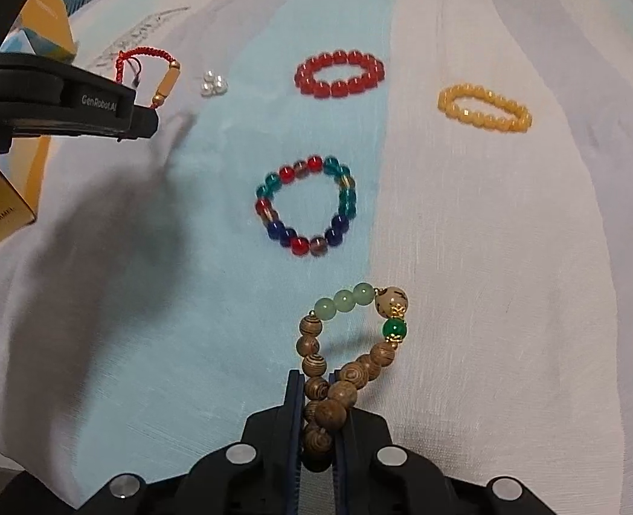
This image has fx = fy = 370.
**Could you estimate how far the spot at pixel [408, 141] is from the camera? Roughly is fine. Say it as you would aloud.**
Twenty-three centimetres.

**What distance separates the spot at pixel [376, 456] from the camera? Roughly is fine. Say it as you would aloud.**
Seven centimetres.

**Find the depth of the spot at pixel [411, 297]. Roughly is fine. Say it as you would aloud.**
Eighteen centimetres.

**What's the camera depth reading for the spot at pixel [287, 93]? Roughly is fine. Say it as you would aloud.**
Twenty-eight centimetres.

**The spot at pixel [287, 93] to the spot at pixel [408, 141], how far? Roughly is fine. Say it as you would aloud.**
Eleven centimetres.

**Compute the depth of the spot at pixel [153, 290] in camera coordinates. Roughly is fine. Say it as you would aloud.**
Nineteen centimetres.

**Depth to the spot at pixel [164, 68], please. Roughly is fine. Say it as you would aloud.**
Thirty-four centimetres.

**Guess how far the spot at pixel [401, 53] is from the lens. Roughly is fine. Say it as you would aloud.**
Thirty-one centimetres.

